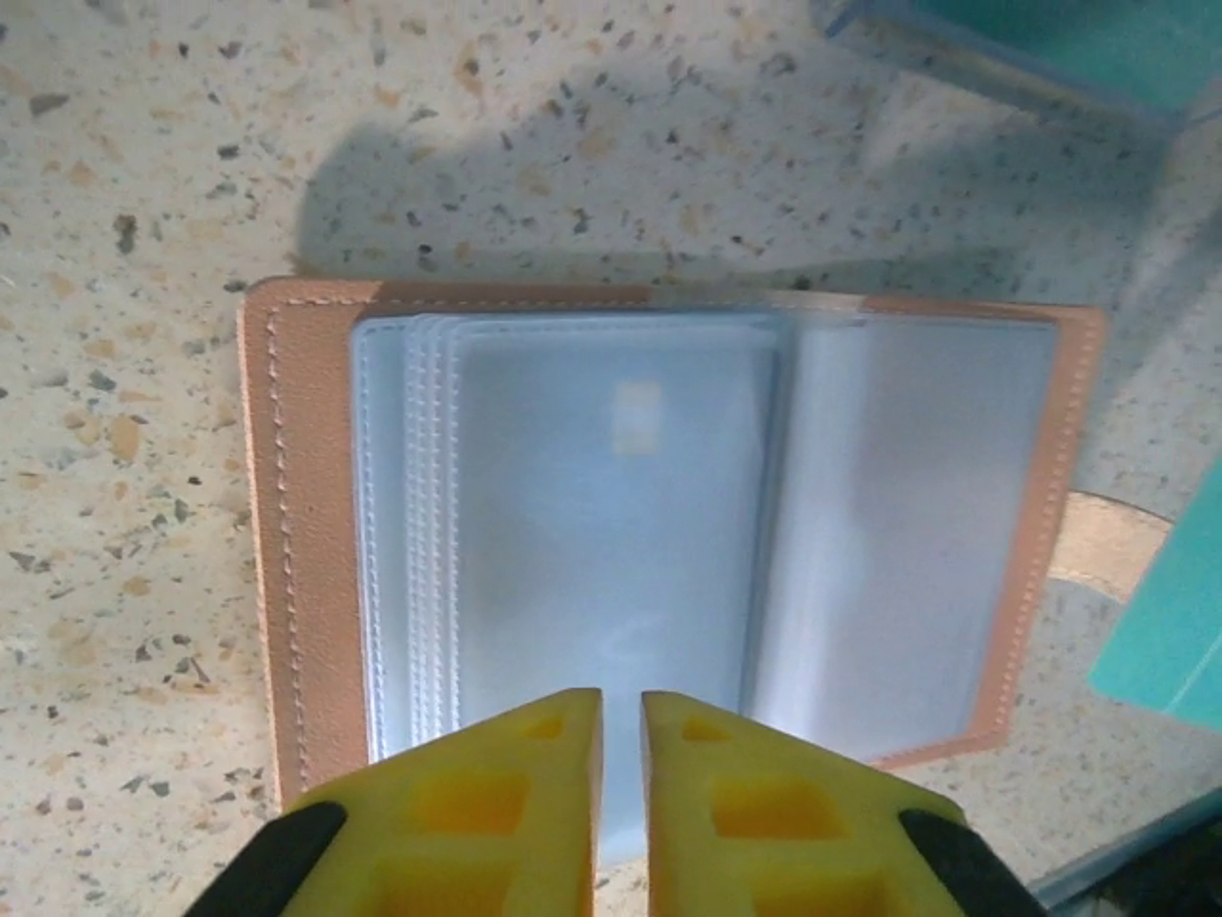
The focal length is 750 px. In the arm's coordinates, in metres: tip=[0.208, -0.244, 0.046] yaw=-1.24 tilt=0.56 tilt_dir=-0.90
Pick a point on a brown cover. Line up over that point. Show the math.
Brown cover: pixel (294, 333)
Going straight down, the gripper lands at: (540, 642)
Gap right in the image ≈ -0.028 m
Gap up in the image ≈ 0.048 m
Image right, in the arm's axes = (cos(yaw), sin(yaw)) = (cos(-1.24), sin(-1.24)) = (0.325, -0.946)
Image up, in the arm's axes = (-sin(yaw), cos(yaw)) = (0.946, 0.325)
Move = gap right × image right + gap up × image up = -0.028 × (0.325, -0.946) + 0.048 × (0.946, 0.325) = (0.036, 0.042) m
Target = tip + move = (0.208, -0.244) + (0.036, 0.042) = (0.244, -0.202) m
Length of the move = √(0.036² + 0.042²) = 0.055 m
Lined up before moving (within 0.02 m)? 0.055 ≥ 0.02, so no
